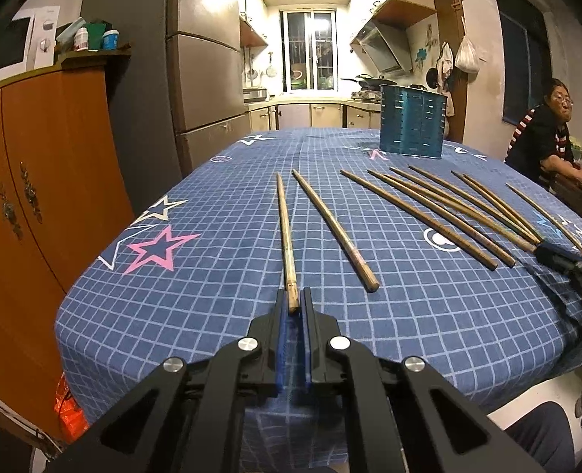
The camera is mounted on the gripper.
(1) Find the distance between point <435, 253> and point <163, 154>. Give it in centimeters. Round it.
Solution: ~82 centimeters
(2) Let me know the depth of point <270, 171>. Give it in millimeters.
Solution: ~337 millimeters
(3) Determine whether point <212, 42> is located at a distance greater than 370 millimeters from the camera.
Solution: Yes
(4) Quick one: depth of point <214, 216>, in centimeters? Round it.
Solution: ~23 centimeters
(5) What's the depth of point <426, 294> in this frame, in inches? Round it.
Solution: ~5 inches
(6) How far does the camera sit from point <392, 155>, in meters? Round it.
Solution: ~0.41 meters
